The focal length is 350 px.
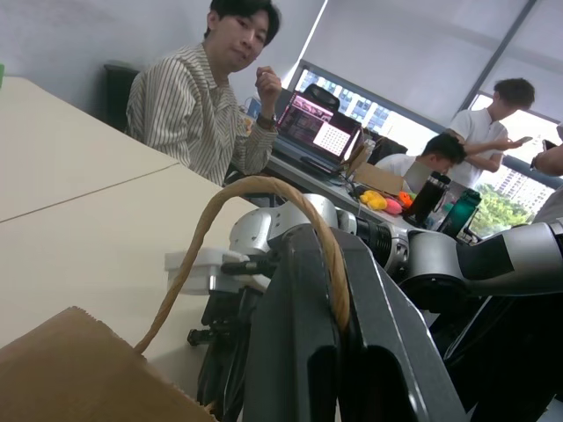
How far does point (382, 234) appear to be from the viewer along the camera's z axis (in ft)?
1.111

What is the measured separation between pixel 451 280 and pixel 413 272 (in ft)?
0.115

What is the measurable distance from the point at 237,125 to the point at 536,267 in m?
1.095

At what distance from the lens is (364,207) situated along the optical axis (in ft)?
3.934

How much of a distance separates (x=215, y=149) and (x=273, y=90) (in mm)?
297

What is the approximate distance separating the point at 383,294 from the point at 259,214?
0.232m

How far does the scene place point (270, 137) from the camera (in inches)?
46.21

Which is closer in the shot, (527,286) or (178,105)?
(527,286)

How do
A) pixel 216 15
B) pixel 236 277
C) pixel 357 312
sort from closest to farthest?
pixel 357 312 → pixel 236 277 → pixel 216 15

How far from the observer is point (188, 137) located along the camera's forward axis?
110.5cm

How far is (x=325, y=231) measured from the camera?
0.239 feet

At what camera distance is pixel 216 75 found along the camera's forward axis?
43.35 inches

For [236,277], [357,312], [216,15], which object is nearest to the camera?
[357,312]

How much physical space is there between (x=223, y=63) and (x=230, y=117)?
0.192 metres

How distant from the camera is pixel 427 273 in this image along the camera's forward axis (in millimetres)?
322

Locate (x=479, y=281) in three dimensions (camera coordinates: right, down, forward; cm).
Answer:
(19.0, 6.6, 32.3)

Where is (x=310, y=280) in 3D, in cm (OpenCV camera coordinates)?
(0.6, 1.3, 6.4)

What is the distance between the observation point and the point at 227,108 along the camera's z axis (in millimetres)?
1187

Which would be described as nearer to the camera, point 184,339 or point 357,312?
point 357,312

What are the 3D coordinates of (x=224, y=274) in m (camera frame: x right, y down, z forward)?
(-0.040, 0.046, 0.254)

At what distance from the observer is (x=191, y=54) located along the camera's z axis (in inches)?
40.28

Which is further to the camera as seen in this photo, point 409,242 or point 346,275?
point 409,242
